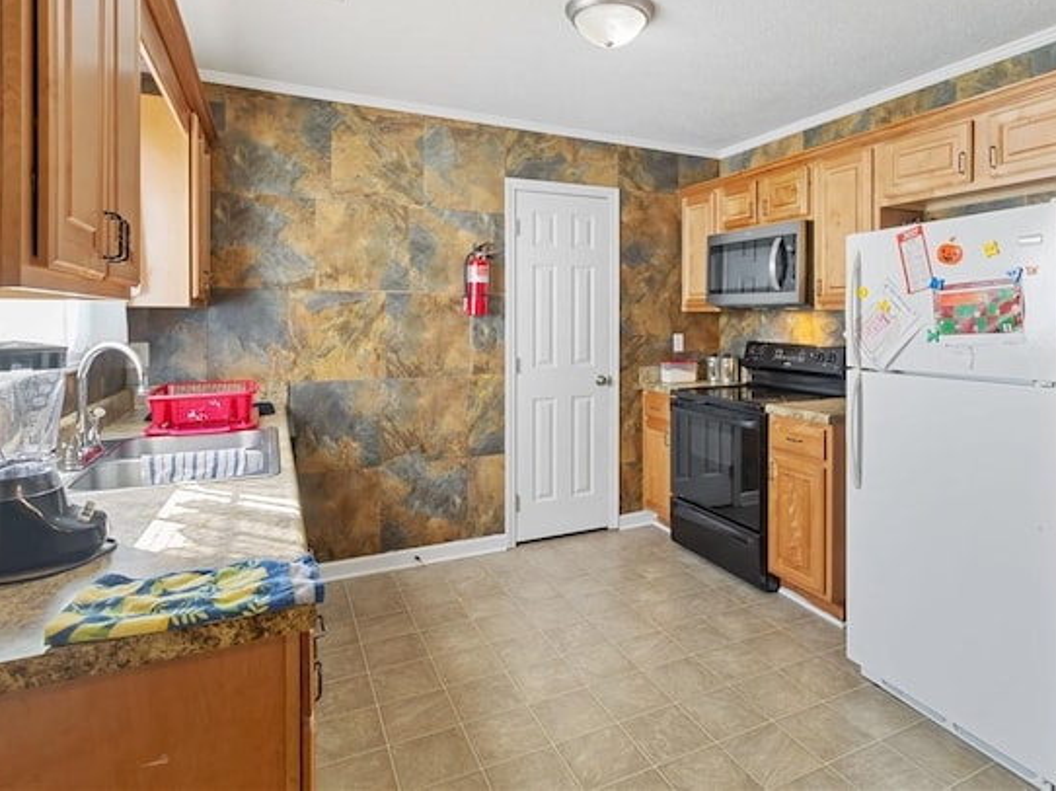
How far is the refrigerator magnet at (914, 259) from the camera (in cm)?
226.8
